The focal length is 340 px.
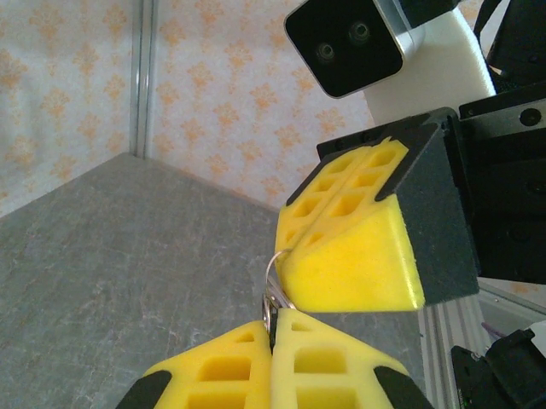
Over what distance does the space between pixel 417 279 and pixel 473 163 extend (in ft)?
0.20

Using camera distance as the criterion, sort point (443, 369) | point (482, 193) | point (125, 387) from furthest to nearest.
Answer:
point (443, 369) > point (125, 387) > point (482, 193)

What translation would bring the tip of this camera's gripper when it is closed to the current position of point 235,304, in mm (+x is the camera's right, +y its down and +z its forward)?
(-52, 118, 420)

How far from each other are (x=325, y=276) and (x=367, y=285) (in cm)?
1.2

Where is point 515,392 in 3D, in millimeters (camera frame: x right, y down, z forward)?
(283, 215, 382)

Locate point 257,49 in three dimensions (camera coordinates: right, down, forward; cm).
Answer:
(-2.2, -29.6, 63.5)

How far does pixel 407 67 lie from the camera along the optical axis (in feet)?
0.47

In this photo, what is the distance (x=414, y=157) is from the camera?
100 millimetres

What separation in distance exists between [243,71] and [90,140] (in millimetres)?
336

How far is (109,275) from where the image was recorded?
498mm

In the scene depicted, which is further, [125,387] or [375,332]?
[375,332]

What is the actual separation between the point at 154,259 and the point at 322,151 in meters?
0.45

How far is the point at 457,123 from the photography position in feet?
0.40

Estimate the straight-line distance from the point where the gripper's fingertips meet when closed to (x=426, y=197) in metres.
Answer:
0.06

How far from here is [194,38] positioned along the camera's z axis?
0.66m

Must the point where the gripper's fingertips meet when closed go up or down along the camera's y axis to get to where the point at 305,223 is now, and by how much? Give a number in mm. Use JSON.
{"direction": "up", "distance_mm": 29}

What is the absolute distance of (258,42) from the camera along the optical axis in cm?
62.8

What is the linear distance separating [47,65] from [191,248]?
0.37 metres

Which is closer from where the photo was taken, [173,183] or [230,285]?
[230,285]

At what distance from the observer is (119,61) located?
65.8 centimetres

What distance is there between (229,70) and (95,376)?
0.56 metres

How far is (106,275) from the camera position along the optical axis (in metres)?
0.50

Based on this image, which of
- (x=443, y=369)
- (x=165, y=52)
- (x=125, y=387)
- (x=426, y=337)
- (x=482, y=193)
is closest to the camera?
(x=482, y=193)

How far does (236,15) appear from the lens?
617 millimetres

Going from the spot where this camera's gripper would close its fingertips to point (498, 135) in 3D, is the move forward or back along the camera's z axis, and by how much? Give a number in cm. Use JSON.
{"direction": "forward", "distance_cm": 2.6}

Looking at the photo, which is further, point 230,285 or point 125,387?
point 230,285

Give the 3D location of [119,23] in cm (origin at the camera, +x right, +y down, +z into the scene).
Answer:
(-27.9, -34.1, 62.2)
